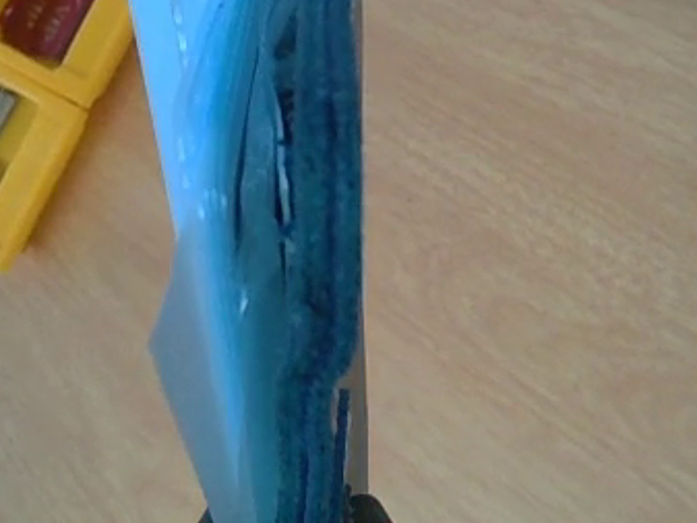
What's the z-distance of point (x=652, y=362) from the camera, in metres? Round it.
About 0.34 m from the camera.
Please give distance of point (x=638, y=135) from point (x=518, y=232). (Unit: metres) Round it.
Looks like 0.07 m.
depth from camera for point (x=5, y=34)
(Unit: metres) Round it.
Around 0.60 m.
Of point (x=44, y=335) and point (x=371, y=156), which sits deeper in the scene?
Point (x=44, y=335), I'd say.
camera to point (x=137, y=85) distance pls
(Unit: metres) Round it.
Approximately 0.53 m.
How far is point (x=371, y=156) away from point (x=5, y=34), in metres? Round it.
Straight line: 0.35 m.
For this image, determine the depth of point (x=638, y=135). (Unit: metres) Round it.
Roughly 0.36 m from the viewpoint.
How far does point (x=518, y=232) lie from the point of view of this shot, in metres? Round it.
Looks like 0.38 m.
